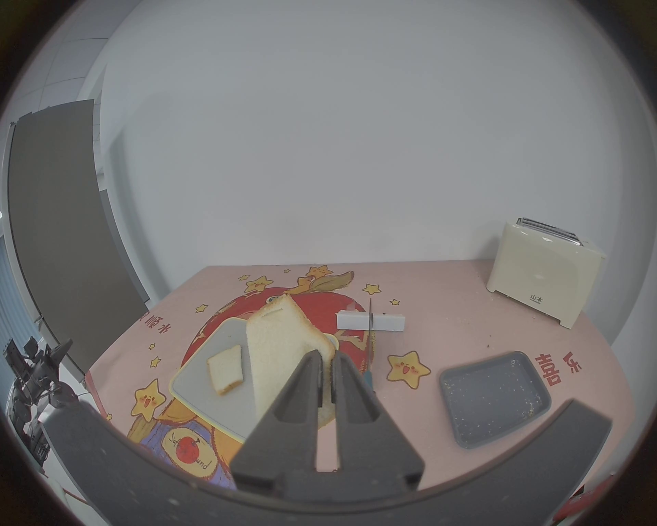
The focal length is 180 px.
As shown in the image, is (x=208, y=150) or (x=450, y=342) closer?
(x=450, y=342)

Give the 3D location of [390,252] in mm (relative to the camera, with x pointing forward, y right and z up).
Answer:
(489, 178, 28)

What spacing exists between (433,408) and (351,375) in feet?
0.650

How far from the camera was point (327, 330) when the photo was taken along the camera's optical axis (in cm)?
30.7

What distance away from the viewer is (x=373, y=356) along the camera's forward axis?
24.7 cm

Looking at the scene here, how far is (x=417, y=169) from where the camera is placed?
37.7 centimetres

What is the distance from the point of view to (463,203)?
0.385 m

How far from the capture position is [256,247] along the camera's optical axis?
0.567 metres

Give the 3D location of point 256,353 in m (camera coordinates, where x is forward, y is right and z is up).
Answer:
(0.089, -0.040, -0.051)

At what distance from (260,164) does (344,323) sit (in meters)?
0.457

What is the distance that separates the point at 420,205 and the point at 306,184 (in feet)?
0.999

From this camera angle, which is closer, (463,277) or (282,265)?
(463,277)

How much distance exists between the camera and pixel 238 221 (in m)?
0.534

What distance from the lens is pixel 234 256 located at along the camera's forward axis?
60.1 cm

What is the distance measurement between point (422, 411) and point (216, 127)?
77.7 centimetres

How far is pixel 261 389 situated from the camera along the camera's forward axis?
7.7 centimetres

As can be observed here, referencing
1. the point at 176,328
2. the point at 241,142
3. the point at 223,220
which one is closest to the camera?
the point at 176,328

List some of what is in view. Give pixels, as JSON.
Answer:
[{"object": "grey rectangular tray", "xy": [494, 397]}]
